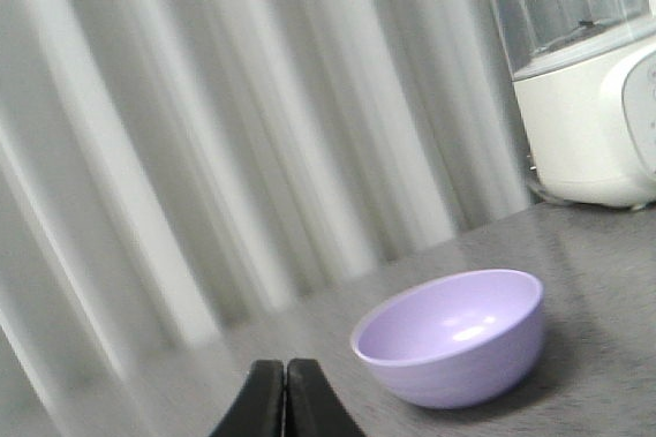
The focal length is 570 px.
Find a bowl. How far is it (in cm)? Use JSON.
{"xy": [442, 331], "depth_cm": 45.4}
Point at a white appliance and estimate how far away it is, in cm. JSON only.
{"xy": [580, 54], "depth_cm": 57.3}
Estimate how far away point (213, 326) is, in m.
0.83
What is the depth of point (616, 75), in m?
0.54
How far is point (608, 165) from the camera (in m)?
0.58
